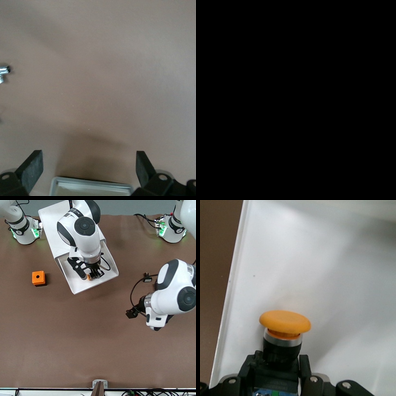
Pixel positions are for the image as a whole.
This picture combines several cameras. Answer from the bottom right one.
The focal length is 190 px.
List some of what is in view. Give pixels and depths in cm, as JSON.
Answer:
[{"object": "white drawer floor", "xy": [351, 277], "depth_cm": 15.9}, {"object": "orange cap", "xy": [285, 320], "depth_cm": 13.5}]

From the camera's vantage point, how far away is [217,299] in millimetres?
366

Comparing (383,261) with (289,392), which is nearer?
(289,392)

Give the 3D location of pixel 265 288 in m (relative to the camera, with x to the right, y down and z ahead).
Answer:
(-0.028, -0.008, 0.158)

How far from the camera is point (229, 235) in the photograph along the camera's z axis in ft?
1.134

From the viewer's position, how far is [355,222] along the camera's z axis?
0.151 meters

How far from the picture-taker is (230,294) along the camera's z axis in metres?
0.156

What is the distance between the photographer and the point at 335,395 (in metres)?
0.109

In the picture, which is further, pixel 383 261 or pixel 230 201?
pixel 230 201

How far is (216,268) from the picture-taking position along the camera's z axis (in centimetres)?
35.4

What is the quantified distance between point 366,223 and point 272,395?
5.91 inches

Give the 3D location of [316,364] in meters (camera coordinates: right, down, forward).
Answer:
(0.016, 0.061, 0.173)

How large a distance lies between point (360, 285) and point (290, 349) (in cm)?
8.0

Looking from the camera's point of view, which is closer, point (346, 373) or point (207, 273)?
point (346, 373)

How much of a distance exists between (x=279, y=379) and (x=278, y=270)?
84 mm

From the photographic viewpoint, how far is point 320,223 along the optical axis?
0.150m

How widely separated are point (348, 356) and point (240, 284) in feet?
0.382

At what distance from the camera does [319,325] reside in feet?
0.544
